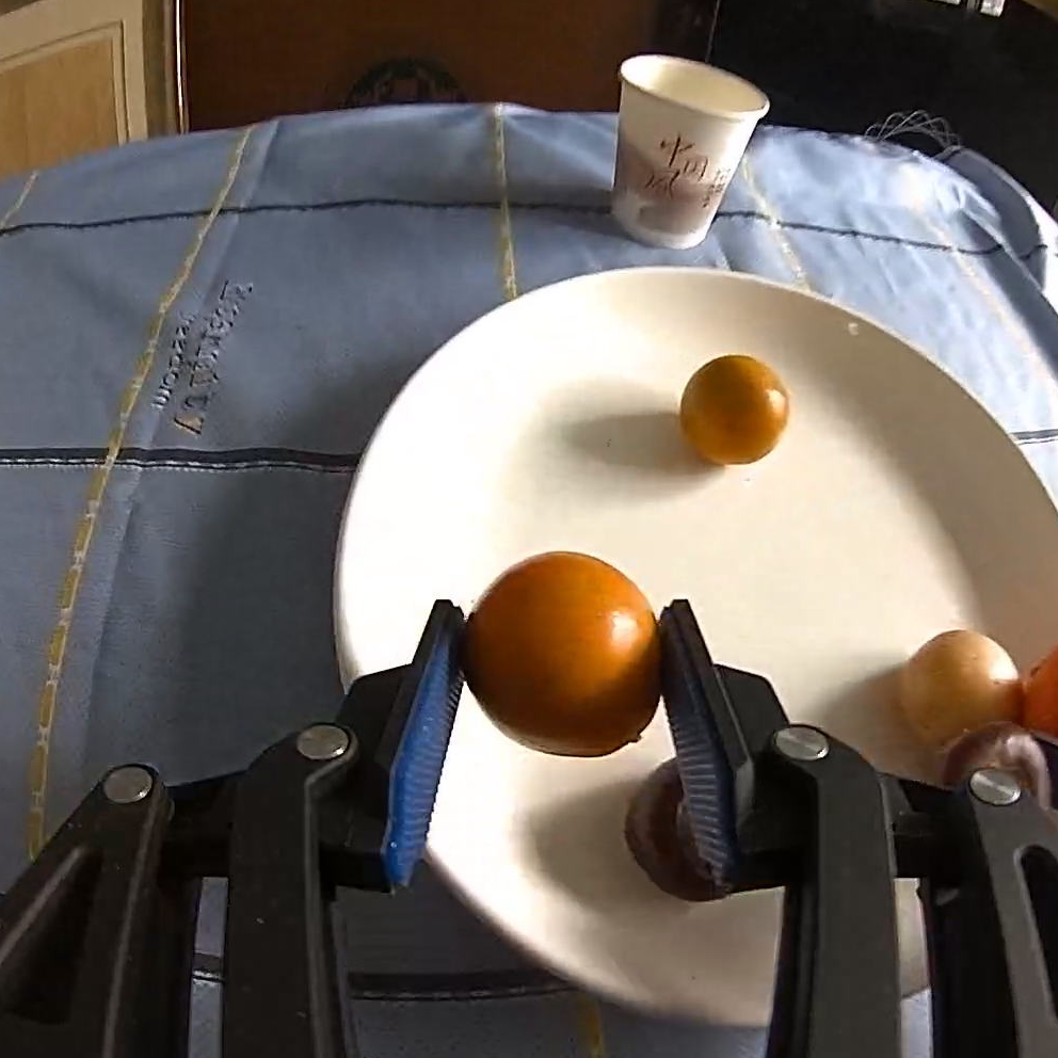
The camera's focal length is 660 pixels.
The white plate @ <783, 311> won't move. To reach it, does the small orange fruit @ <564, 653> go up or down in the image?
up
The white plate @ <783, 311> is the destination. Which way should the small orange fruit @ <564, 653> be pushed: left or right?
right
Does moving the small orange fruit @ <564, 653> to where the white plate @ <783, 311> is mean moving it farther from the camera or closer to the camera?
farther
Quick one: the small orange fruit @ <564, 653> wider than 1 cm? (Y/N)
Y
